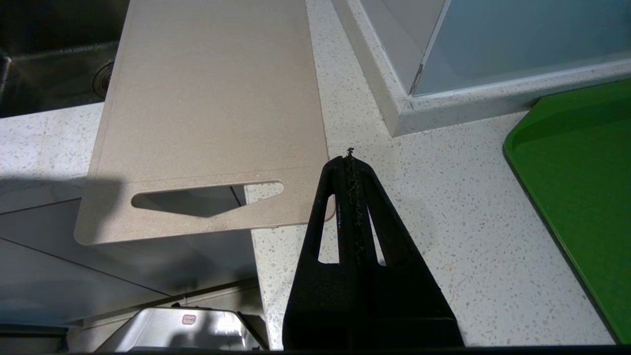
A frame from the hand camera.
1. Estimate depth: the cutting board @ 212,108. Answer in m. No need to be exact.
0.37
2. Compared with the spot at pixel 239,93, is the spot at pixel 86,266 closer to the camera?
no
3. how far away is the spot at pixel 592,276 from the camera in this shot
Answer in m. No need to be exact.
0.29
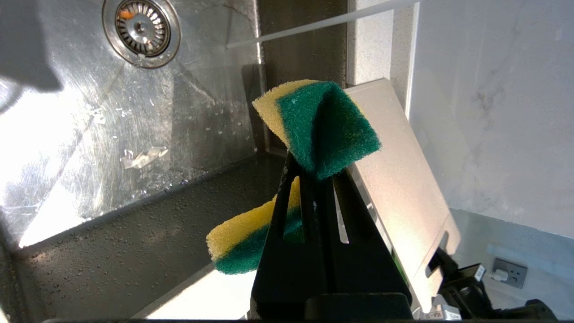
4. Estimate depth: the folded yellow-and-green sponge @ 323,125. Answer in m. No need to be exact.
0.11
5. Compared with the spot at pixel 242,162, is the spot at pixel 218,217 closer to the camera?
yes
6. how far away is the drain @ 141,28 from the camera in this shot
Answer in m. No need to be exact.
0.44
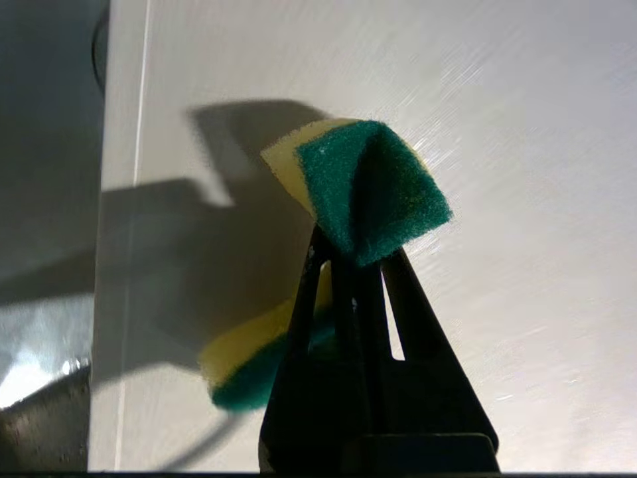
7. Estimate depth: the spot at pixel 32,238. Answer in m. No need to be exact.
0.38
8. how far away is the spot at pixel 10,295 from the camera in this shot
Answer in m. No need to be exact.
0.37
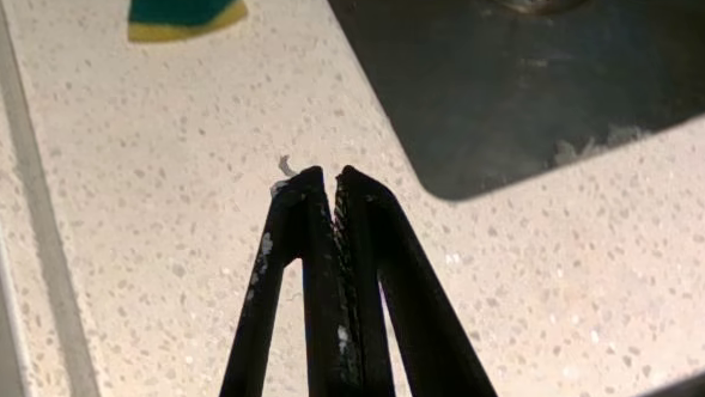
9. Estimate depth: the spot at pixel 195,4. Answer in m. No need to be exact.
0.37
10. how far away is the spot at pixel 198,123 from the camera in this shot
Answer in m. No need to be exact.
0.34
